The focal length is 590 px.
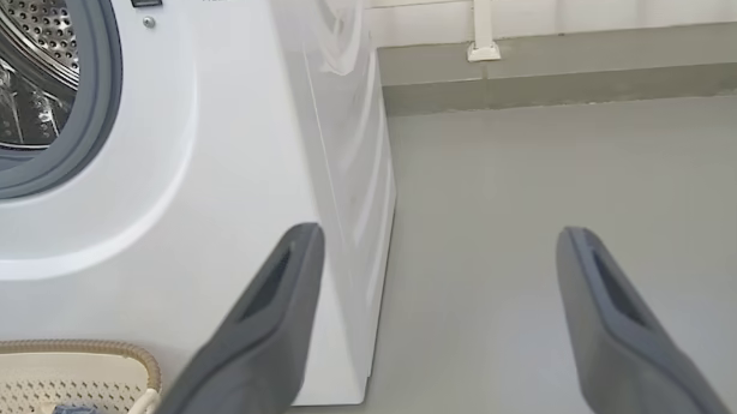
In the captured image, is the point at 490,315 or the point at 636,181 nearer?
the point at 490,315

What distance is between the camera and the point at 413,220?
0.893m

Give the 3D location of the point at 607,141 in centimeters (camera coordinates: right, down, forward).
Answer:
(41.9, -11.4, 100.8)

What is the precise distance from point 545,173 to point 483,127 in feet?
0.674

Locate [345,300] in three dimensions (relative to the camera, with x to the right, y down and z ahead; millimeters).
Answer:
(-21, 84, 554)

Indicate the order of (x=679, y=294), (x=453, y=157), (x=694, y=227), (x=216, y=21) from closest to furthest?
1. (x=216, y=21)
2. (x=679, y=294)
3. (x=694, y=227)
4. (x=453, y=157)

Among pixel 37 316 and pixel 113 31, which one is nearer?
pixel 113 31

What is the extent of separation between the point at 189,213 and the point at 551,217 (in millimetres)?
540

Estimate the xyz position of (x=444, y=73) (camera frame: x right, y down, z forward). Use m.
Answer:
(0.147, -0.259, 1.135)

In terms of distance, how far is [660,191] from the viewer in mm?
862

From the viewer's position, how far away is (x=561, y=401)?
59.7 cm

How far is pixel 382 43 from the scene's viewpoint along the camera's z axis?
4.031ft

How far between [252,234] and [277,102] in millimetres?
123

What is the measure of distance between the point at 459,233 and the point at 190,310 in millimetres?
417

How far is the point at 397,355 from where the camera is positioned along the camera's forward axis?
2.245ft

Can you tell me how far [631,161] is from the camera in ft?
3.096

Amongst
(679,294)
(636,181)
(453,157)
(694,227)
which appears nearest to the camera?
(679,294)

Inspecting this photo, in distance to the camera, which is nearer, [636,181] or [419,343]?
[419,343]

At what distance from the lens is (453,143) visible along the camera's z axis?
3.549 feet

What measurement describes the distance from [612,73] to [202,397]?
1.164m

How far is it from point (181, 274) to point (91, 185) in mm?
103

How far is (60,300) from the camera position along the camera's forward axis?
566 mm

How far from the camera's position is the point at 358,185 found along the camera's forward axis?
630 millimetres
